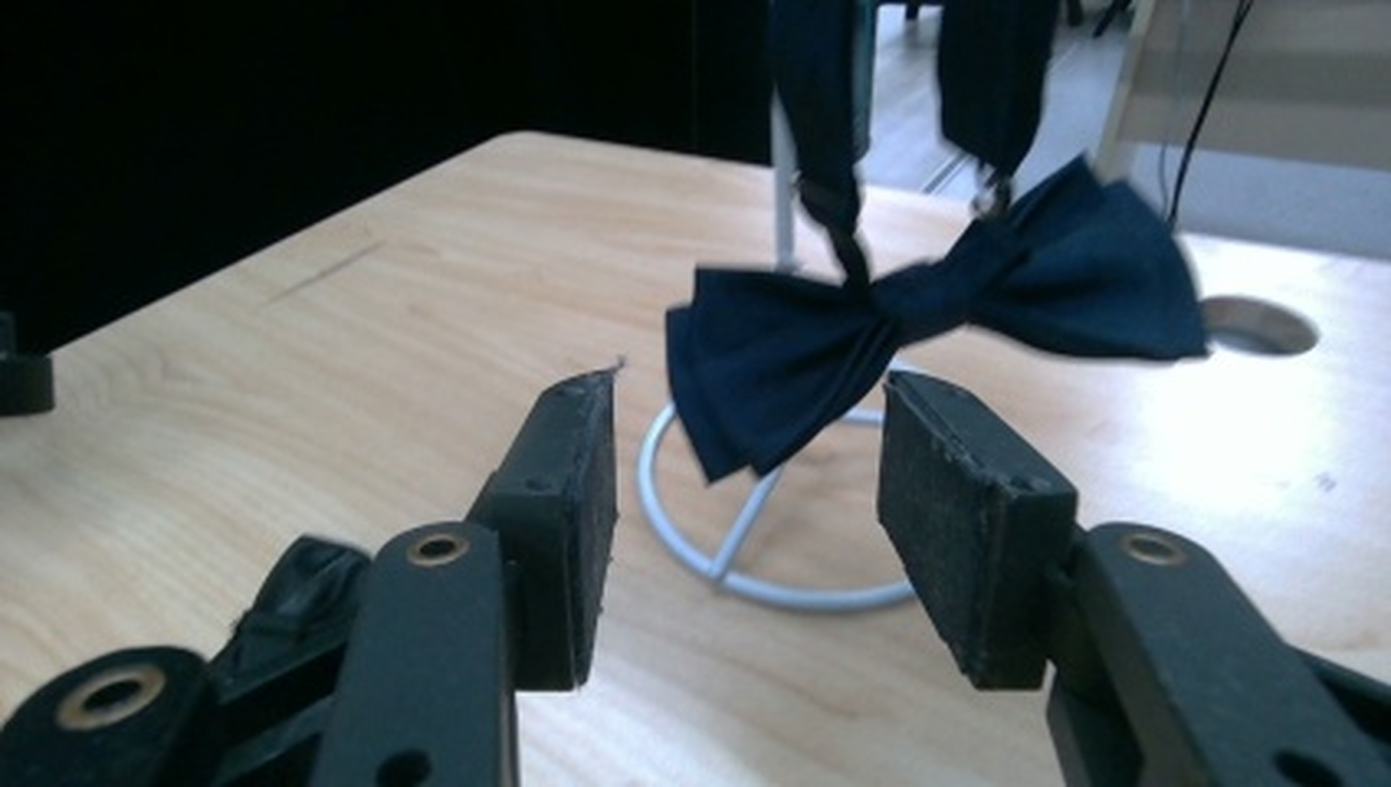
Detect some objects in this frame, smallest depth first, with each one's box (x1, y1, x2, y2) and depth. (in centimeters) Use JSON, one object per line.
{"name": "navy blue bow tie", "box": [666, 161, 1207, 482], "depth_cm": 14.9}
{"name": "white wire stand", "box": [636, 403, 912, 613], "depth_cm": 23.3}

